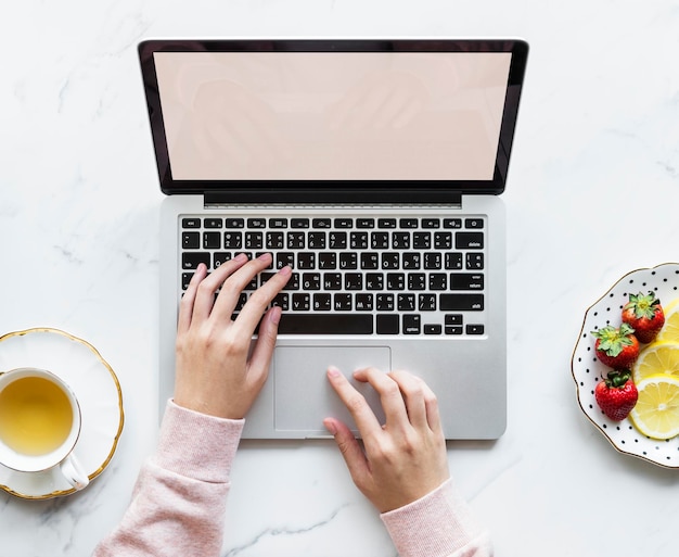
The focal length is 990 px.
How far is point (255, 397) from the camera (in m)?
0.882
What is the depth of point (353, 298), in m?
0.884
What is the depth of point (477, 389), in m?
0.887
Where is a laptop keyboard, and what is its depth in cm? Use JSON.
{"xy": [357, 269], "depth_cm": 88.5}
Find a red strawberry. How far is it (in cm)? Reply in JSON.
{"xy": [644, 316], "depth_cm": 87.6}
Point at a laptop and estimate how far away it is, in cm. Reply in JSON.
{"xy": [344, 207], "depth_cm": 88.8}
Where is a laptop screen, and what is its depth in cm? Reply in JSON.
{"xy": [332, 112], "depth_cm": 83.7}
